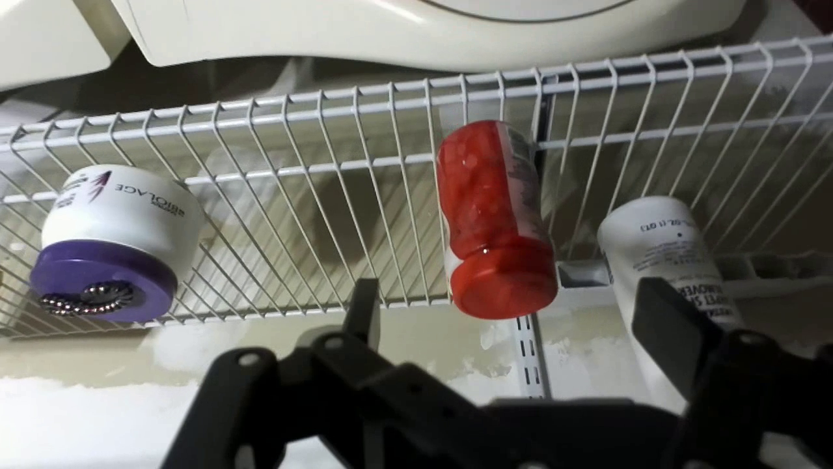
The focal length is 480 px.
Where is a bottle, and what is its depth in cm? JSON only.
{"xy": [498, 249], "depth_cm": 27.2}
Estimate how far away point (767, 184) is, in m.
0.420
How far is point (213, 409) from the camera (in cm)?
9.3
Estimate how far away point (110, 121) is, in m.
0.349
